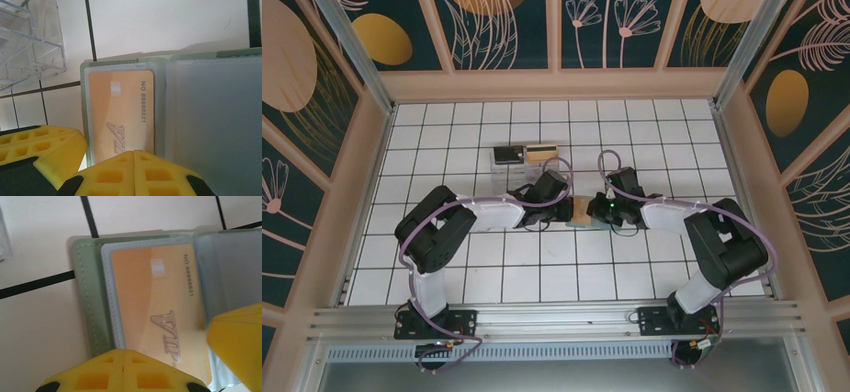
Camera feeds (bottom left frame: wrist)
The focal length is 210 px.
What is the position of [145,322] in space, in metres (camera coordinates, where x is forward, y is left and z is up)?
(0.108, -0.007, -0.015)

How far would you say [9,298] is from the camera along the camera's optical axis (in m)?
0.09

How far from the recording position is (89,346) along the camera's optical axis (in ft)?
0.32

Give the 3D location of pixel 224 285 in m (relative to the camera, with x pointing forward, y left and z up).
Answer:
(0.139, -0.061, 0.005)

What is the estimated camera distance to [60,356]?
0.09m

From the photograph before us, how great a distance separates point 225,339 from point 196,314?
0.97 inches

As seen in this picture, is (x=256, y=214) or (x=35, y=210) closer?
(x=35, y=210)

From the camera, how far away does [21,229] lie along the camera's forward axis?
0.287ft

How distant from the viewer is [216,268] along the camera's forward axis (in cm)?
13.6

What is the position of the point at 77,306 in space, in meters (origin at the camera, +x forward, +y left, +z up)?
(0.098, 0.025, -0.006)

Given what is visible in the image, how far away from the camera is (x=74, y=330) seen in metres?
0.10

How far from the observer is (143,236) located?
0.12 m

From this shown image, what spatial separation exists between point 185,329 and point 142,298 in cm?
3.4

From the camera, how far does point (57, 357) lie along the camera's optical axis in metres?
0.09

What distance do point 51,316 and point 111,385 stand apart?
4.5 cm

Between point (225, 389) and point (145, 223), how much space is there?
0.12 m

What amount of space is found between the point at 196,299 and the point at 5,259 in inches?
4.05

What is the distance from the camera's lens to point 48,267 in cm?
9.3

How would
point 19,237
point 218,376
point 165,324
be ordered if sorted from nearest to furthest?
point 19,237
point 165,324
point 218,376

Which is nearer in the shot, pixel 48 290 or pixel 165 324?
pixel 48 290

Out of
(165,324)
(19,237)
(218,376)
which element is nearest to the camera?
(19,237)

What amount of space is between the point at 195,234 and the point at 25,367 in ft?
0.40

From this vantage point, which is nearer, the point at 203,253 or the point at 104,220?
the point at 104,220
